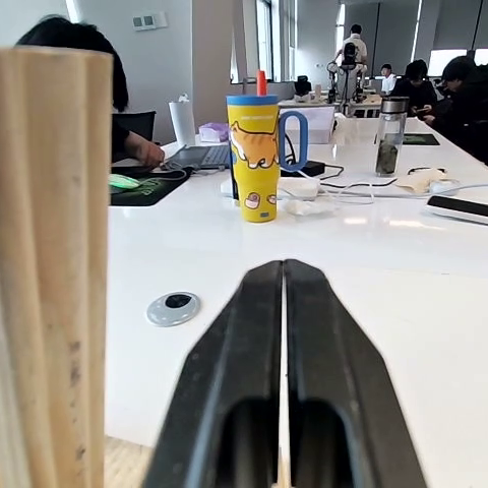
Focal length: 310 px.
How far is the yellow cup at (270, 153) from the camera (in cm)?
46.0
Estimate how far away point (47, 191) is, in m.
0.077
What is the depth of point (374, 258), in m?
0.398
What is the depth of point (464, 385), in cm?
23.5
